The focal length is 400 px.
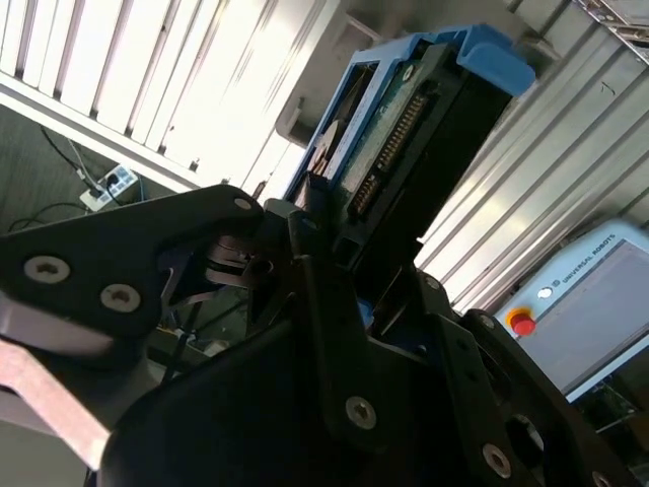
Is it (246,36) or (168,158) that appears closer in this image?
(246,36)

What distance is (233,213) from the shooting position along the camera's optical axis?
4.08 inches

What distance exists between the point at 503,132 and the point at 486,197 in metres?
0.081

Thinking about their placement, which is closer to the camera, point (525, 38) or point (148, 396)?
point (148, 396)

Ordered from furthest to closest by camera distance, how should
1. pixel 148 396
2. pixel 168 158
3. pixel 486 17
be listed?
pixel 168 158 → pixel 486 17 → pixel 148 396

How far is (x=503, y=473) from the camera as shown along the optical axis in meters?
0.067

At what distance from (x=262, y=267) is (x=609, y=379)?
2.142m

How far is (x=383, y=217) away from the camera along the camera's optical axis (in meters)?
0.115

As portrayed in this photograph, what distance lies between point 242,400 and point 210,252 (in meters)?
0.048

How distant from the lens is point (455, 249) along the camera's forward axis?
0.532 metres

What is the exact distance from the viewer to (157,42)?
40.8 centimetres

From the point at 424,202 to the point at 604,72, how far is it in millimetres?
431

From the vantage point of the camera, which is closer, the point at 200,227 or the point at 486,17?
the point at 200,227

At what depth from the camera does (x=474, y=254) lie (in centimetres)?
53.5

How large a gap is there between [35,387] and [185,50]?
1.387 feet

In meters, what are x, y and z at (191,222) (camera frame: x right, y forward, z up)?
(-0.031, 0.094, 0.004)

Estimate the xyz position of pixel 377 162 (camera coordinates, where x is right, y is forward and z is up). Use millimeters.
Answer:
(16, 118, 23)

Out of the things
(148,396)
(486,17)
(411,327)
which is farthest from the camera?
(486,17)

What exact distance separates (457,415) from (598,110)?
1.592 feet

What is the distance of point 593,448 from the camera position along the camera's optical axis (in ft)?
0.281

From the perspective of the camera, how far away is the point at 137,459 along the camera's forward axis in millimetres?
52

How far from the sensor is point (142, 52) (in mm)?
412

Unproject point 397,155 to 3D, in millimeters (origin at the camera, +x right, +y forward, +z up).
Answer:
(21, 113, 24)
